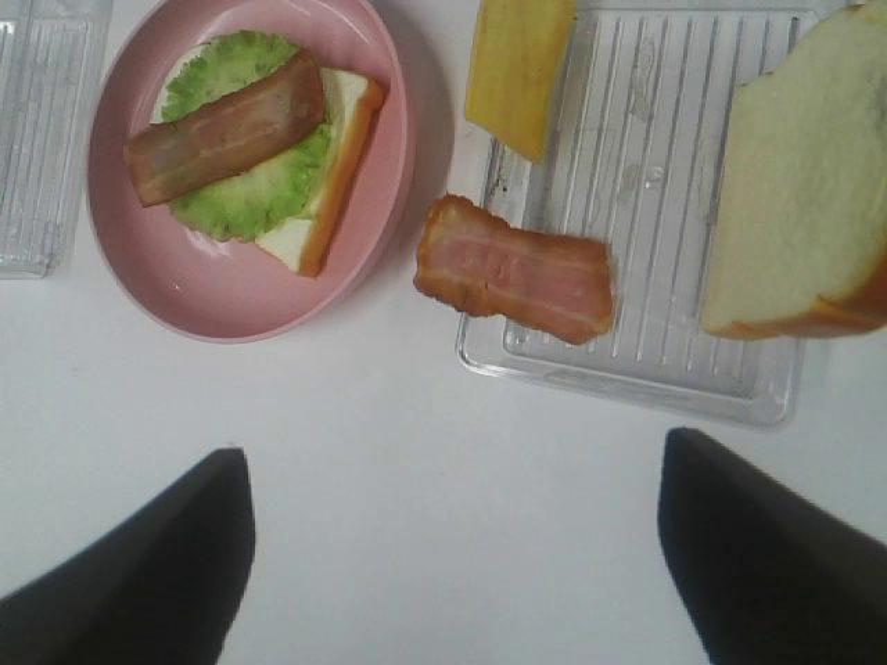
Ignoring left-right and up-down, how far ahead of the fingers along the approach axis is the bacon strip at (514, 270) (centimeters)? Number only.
18.8
